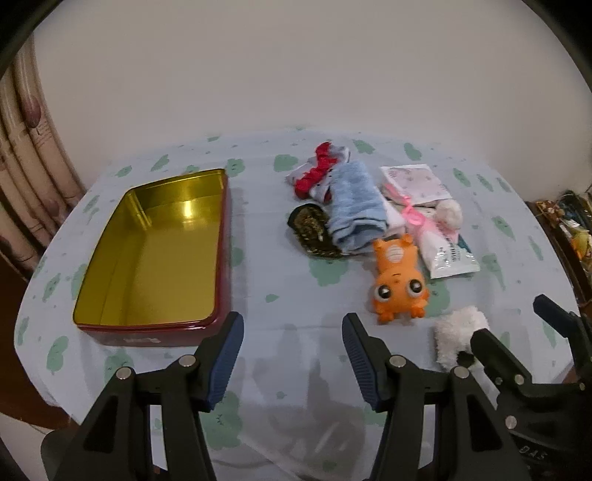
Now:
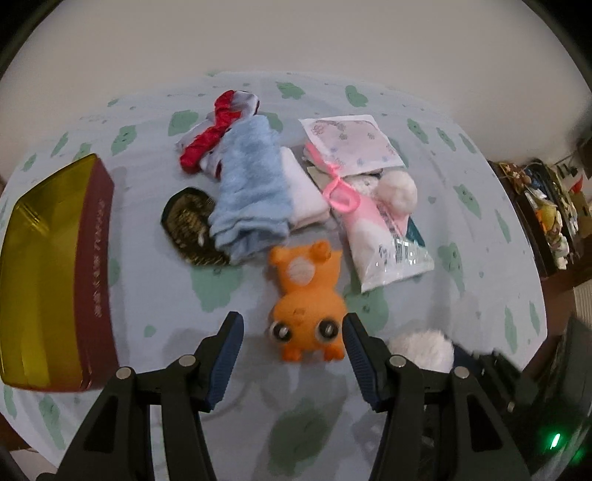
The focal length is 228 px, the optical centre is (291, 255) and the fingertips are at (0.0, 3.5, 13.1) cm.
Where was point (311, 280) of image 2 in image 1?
[401, 259]
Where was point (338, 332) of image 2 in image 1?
[422, 289]
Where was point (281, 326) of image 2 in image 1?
[383, 288]
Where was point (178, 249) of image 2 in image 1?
[302, 242]
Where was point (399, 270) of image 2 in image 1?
[455, 267]
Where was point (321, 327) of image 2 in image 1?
[411, 284]
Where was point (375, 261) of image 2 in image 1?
[439, 258]
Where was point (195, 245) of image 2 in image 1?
[315, 240]
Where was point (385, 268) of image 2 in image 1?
[445, 264]
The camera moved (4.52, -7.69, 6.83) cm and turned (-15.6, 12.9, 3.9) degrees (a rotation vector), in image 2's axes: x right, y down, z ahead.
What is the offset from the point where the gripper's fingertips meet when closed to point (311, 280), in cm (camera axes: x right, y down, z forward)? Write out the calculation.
In image 1: (401, 259)
Lens distortion: small
With the camera's turn undone = (401, 259) rotated by (15.6, -12.9, -3.9) degrees = (343, 192)
Disparity in y = 192 - 280 = -88 px
Pixels from centre = 192 - 255 = -63 px
Depth = (focal length · move down - pixels from centre · move ahead) / disparity = (228 · (-7.69) - (-63) · 6.83) / (-88) = (-1753.32 - (-430.29)) / (-88) = -1323.03 / (-88) = 15.0 cm
Right of the camera = (x - centre x) · depth / focal length = (311 - 291) · 15.0 / 228 = 1.3 cm
Down from the camera = (y - centre y) · depth / focal length = (280 - 255) · 15.0 / 228 = 1.6 cm
Offset = (right, down, depth) - fingertips = (1.3, 1.6, 15.0) - (0.0, 3.5, 13.1) = (1.3, -1.9, 1.9) cm
Would the fingertips close on that exact spot? no
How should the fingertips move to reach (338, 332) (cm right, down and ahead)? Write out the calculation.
In image 1: (422, 289)
Lens distortion: large, but it mostly cancels out here
With the camera's turn undone = (422, 289) rotated by (15.6, -12.9, -3.9) degrees = (360, 220)
Disparity in y = 220 - 332 = -112 px
Pixels from centre = 220 - 255 = -35 px
Depth = (focal length · move down - pixels from centre · move ahead) / disparity = (228 · (-7.69) - (-35) · 6.83) / (-112) = (-1753.32 - (-239.05)) / (-112) = -1514.27 / (-112) = 13.5 cm
Right of the camera ≈ 2.9 cm
Down from the camera ≈ 4.8 cm
Offset = (right, down, depth) - fingertips = (2.9, 4.8, 13.5) - (0.0, 3.5, 13.1) = (2.9, 1.3, 0.4) cm
Would the fingertips close on that exact spot? maybe
